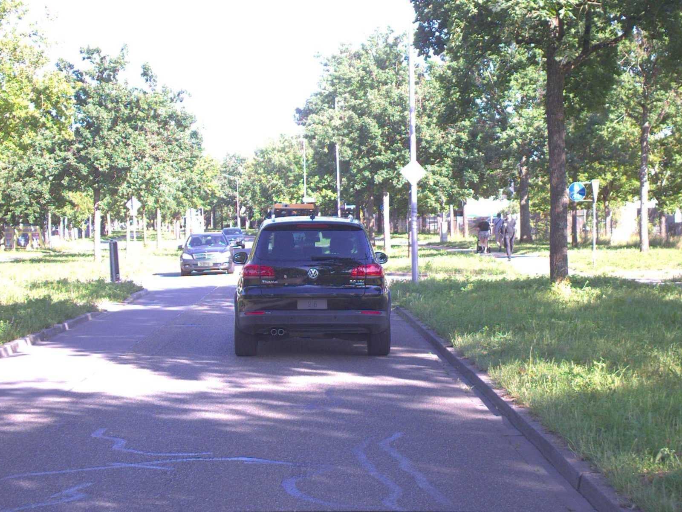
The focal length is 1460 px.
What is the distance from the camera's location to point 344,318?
16072mm

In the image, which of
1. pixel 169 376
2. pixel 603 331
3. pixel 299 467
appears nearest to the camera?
pixel 299 467

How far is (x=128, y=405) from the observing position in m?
12.7

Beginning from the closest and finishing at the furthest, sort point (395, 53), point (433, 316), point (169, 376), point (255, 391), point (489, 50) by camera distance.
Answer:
point (255, 391) → point (169, 376) → point (433, 316) → point (489, 50) → point (395, 53)

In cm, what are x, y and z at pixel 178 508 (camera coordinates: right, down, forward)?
(-90, 138, 808)

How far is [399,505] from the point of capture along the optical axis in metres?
8.18

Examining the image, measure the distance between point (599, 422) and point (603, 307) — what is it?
1148 centimetres

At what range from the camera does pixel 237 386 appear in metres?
14.4

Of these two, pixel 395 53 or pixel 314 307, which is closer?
pixel 314 307

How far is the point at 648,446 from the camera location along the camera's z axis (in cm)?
858

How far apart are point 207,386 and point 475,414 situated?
3295 mm

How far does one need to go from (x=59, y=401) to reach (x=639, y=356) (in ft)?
18.1

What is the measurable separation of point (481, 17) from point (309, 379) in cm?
889

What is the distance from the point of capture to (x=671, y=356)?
13710 millimetres

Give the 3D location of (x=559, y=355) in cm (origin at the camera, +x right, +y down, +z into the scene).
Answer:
(221, 100, 1478)

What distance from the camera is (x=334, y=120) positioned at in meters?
65.3

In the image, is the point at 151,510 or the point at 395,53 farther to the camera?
the point at 395,53

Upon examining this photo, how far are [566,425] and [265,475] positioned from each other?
2342mm

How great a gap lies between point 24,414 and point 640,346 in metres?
6.24

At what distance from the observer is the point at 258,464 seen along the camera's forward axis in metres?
9.49

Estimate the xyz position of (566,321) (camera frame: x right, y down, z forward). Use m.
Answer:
(2.91, 0.85, 18.85)

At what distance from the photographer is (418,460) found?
31.8 ft

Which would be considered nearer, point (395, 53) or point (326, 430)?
point (326, 430)
